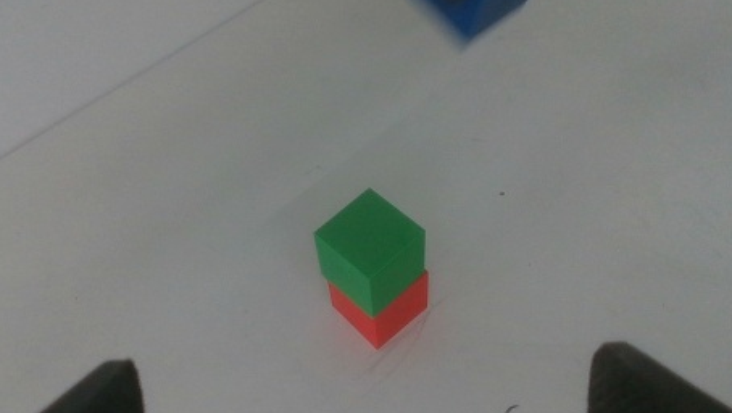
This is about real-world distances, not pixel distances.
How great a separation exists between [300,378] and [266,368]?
0.026 m

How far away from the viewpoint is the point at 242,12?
76.7 cm

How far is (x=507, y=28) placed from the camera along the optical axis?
738mm

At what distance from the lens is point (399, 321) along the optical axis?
51.5 cm

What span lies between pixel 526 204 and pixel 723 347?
0.175 metres

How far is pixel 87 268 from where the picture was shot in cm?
58.4

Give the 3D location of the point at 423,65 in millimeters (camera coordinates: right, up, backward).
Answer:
(56, 137, -716)

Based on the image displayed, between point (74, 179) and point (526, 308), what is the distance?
0.405 m

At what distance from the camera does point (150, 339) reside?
1.768ft

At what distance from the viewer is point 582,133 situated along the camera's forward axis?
637 millimetres

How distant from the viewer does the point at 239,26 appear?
0.774 metres

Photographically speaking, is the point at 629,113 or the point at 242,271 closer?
the point at 242,271

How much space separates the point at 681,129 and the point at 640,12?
16.4 centimetres

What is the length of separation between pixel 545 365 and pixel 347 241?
0.553 feet

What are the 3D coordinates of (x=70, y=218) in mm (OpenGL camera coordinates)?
(-252, -10, -619)

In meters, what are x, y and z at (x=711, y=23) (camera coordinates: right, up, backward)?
(0.329, 0.174, -0.711)

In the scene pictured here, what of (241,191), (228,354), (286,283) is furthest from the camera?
(241,191)

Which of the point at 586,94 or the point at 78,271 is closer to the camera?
the point at 78,271

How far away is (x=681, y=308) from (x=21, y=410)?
470 mm

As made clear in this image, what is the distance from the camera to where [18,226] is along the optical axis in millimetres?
617

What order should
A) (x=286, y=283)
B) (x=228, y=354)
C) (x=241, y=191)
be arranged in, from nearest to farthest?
(x=228, y=354) → (x=286, y=283) → (x=241, y=191)

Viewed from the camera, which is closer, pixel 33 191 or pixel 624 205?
pixel 624 205

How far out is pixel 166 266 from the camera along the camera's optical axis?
1.907 feet
